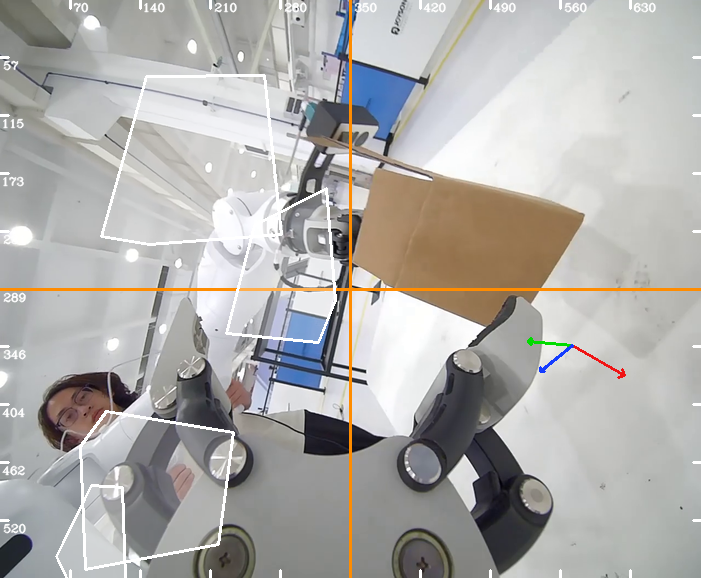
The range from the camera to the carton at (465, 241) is 160 mm.
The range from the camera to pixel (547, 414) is 208 mm.
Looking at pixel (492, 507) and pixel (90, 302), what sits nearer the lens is pixel (492, 507).
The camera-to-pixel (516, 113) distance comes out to 340 mm.
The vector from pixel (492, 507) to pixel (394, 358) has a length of 549 mm.
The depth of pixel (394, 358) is 593 mm.
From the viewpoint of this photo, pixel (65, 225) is 3178 mm away.
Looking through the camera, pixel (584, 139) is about 227 mm away.
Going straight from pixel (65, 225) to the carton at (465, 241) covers 4724 mm.
